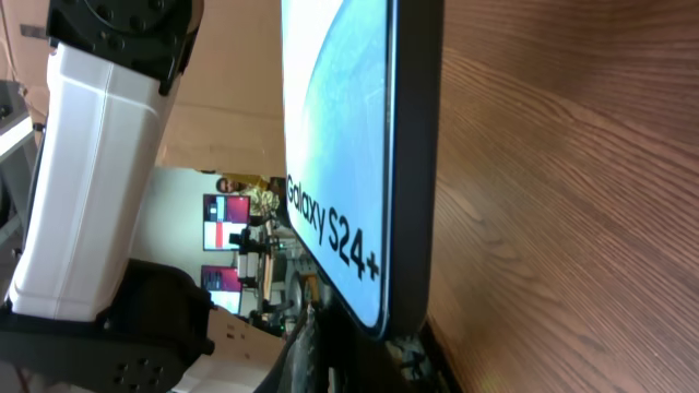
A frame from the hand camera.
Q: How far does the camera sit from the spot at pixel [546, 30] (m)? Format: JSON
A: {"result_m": 0.359}
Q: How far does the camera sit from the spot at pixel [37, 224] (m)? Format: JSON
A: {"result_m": 0.213}
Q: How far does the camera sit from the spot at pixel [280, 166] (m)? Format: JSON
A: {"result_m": 0.780}
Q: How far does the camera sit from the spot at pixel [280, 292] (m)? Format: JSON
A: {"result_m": 2.789}
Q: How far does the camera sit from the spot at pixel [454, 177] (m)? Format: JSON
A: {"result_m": 0.494}
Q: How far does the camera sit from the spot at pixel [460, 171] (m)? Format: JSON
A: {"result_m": 0.484}
